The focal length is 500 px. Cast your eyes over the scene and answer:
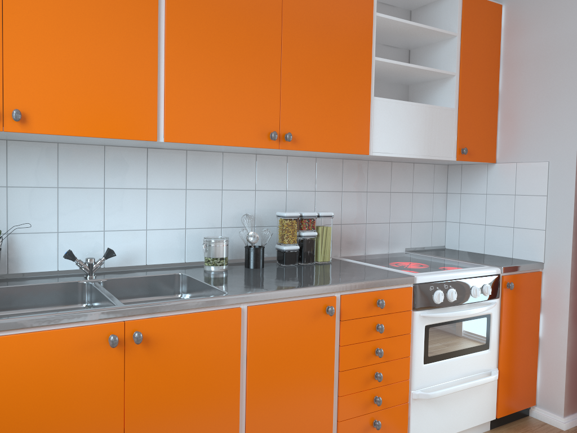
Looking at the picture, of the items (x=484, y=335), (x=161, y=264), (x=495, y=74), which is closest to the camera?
(x=161, y=264)

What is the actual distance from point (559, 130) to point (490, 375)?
1.33 metres

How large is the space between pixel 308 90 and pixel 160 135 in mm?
722

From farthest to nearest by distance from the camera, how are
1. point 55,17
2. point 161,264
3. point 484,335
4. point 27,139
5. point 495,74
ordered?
point 495,74
point 484,335
point 161,264
point 27,139
point 55,17

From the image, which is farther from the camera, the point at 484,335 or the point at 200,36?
the point at 484,335

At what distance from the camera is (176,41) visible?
75.8 inches

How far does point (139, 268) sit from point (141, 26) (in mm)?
1031

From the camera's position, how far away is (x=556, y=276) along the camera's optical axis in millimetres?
2668

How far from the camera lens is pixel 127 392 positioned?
1.59 meters

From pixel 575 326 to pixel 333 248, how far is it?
1.34 meters

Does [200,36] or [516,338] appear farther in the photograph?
[516,338]

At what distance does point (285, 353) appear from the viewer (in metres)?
1.89

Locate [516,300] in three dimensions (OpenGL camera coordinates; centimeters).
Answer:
(128, -47, -262)

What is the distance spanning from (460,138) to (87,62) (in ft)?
6.52

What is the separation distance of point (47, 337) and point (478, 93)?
2.52 m

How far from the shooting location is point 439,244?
3271 millimetres

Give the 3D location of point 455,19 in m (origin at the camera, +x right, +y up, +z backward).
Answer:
(1.00, 1.06, -2.76)

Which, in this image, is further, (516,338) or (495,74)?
(495,74)

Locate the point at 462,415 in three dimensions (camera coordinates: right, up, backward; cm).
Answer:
(93, -100, -244)

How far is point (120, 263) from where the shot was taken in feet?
7.28

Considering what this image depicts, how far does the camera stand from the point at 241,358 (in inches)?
71.1

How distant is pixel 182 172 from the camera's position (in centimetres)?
235

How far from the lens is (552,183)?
8.81 feet
